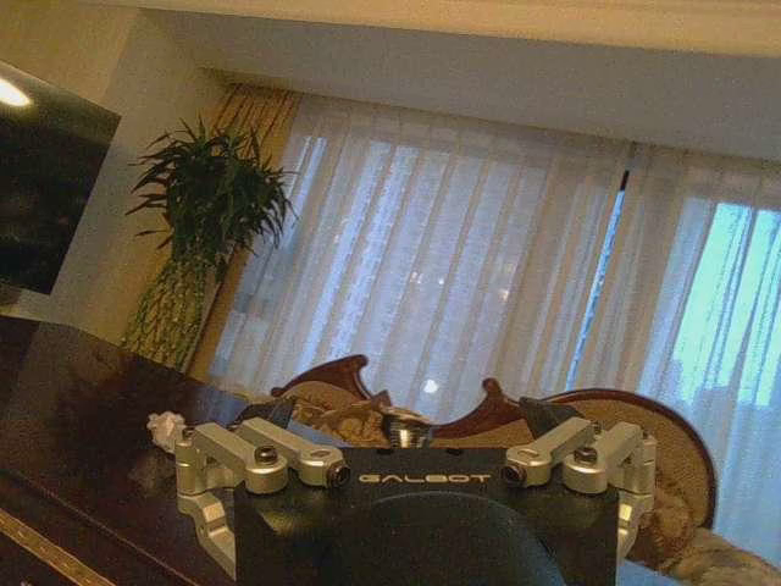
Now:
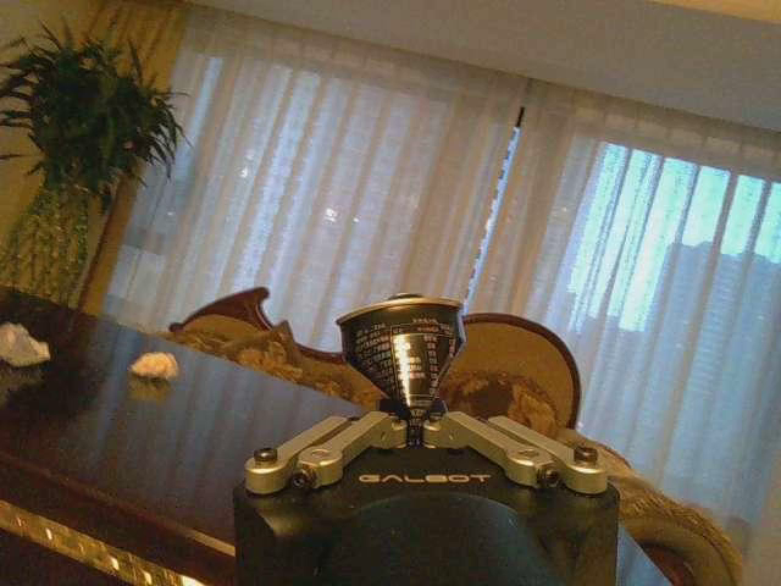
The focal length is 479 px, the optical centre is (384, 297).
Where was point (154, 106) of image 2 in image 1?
[268, 184]
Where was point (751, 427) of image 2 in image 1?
out of view
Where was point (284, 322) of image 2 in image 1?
[384, 392]
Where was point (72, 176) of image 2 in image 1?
[195, 248]
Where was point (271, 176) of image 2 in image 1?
[369, 244]
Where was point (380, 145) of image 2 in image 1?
[476, 213]
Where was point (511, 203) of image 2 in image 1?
[618, 269]
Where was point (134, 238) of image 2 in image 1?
[241, 304]
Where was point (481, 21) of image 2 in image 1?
[582, 90]
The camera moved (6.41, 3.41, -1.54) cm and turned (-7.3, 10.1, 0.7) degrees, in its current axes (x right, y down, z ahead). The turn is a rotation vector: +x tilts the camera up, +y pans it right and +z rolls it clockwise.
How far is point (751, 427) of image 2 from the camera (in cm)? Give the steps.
Match in image 1: out of view, so can't triangulate
Estimated depth ≈ 231.3 cm
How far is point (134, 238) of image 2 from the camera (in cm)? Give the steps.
Match in image 1: (241, 304)
Lens distortion: small
Without the rotation = (241, 304) rotated by (7.3, -10.1, -0.7) degrees = (141, 243)
Parallax in x = 141 - 134 = 7 px, too small to triangulate
Estimated depth ≈ 280.6 cm
